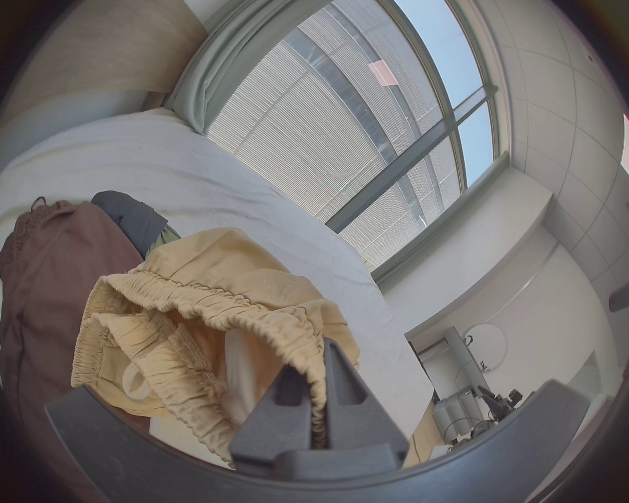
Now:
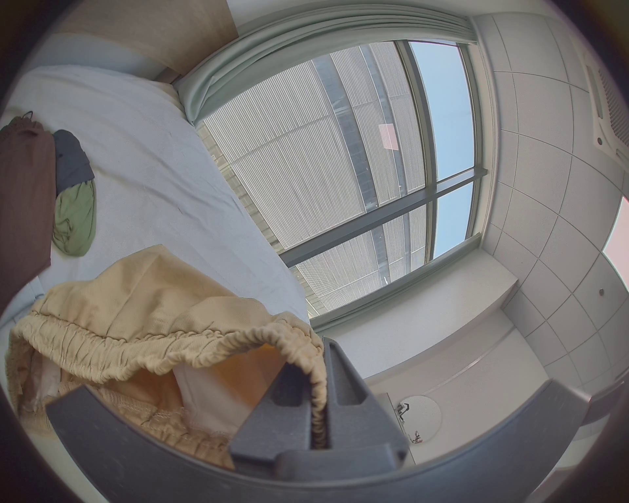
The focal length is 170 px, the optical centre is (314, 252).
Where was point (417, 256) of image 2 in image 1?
[448, 188]
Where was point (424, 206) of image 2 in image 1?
[447, 138]
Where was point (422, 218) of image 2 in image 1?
[445, 148]
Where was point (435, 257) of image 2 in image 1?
[470, 186]
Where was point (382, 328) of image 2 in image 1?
[436, 266]
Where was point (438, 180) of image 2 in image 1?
[453, 107]
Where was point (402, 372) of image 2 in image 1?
[462, 304]
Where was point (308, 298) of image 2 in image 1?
[361, 256]
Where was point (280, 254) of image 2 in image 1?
[326, 225]
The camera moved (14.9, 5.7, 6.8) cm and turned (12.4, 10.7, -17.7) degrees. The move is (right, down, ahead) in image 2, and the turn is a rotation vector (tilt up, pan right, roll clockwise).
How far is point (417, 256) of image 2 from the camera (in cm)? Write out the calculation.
Match in image 1: (448, 188)
Lens distortion: too large to triangulate
Estimated depth ≈ 203.1 cm
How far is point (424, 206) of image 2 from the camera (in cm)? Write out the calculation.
Match in image 1: (447, 138)
Lens distortion: too large to triangulate
Estimated depth ≈ 160.4 cm
